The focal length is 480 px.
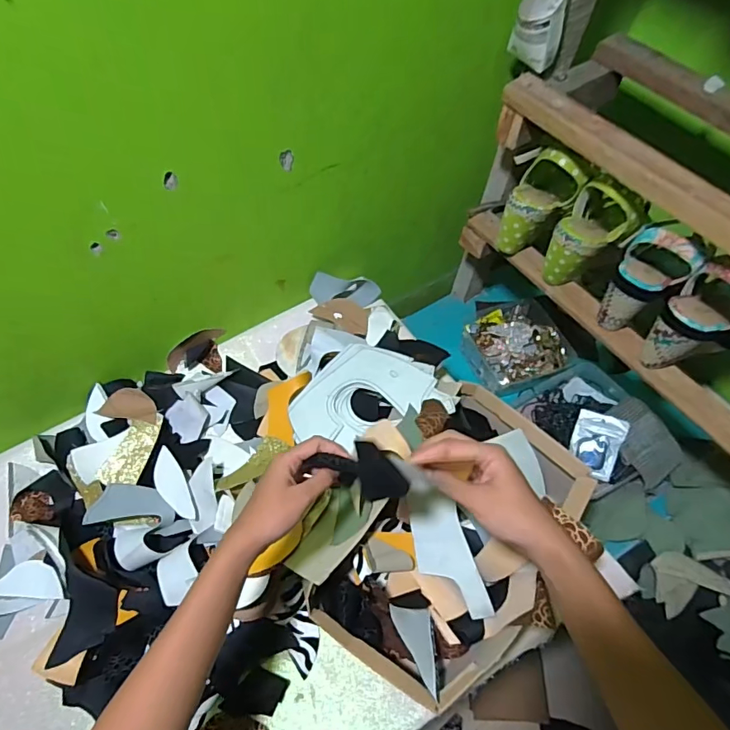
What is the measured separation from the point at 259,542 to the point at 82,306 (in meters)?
0.43

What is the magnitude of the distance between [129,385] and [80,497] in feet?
0.61

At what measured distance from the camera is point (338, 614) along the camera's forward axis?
499mm

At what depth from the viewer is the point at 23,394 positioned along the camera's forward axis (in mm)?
646

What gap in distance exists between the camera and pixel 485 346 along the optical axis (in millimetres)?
926

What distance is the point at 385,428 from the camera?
53.6 cm

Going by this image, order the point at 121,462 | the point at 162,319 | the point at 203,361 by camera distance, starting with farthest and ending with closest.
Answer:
the point at 203,361
the point at 162,319
the point at 121,462

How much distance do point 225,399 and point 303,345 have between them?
0.16 metres

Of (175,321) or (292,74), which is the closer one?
(292,74)

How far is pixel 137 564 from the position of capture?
535mm

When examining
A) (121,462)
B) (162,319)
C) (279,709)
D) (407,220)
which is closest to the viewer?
(279,709)

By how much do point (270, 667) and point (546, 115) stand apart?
0.76 metres

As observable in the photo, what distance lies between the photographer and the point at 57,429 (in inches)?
26.30

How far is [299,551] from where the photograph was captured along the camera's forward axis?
544mm

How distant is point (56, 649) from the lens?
49.0 centimetres

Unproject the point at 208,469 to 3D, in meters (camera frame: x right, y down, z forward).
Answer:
(-0.216, 0.145, 0.614)

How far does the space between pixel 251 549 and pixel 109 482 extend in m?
0.33

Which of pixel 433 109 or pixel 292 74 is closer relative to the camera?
pixel 292 74

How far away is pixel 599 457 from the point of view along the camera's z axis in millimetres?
794

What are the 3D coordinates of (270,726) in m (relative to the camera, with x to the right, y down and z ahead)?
(-0.113, 0.426, 0.507)

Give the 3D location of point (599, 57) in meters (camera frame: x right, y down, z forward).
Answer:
(0.304, -0.406, 0.754)

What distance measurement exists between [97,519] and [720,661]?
87.6cm

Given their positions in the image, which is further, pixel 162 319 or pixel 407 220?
pixel 407 220
